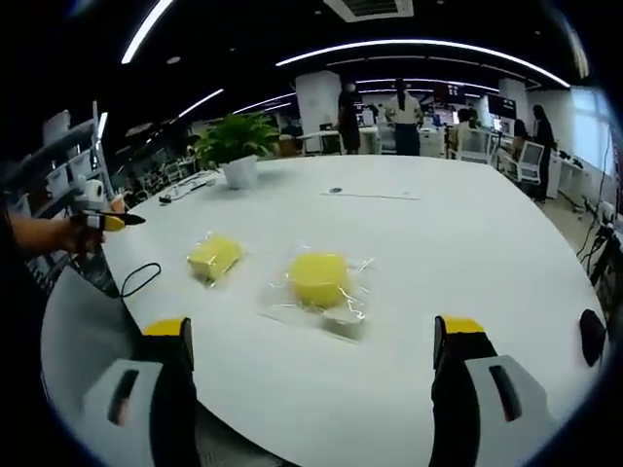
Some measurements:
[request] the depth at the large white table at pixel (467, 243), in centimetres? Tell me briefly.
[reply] The large white table at pixel (467, 243) has a depth from the camera of 30.1cm.
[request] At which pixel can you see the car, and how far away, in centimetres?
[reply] I can't find the car in this picture.
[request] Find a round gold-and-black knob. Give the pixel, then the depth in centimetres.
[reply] I'd need a view that shows the round gold-and-black knob, and this one doesn't.
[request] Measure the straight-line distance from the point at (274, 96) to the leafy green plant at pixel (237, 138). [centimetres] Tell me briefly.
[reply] The point at (274, 96) and the leafy green plant at pixel (237, 138) are 531.6cm apart.
